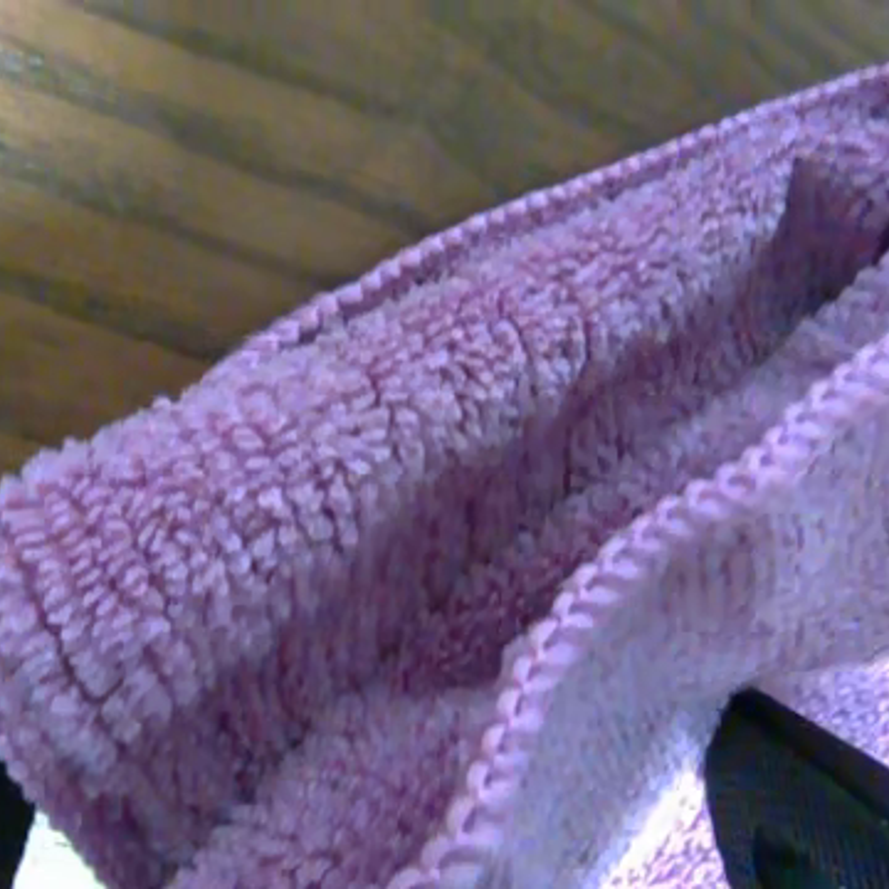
Input: Is the bunched cloth at pixel 509,495 on the gripper's line, within 2cm?
a. Yes
b. No
Output: b.
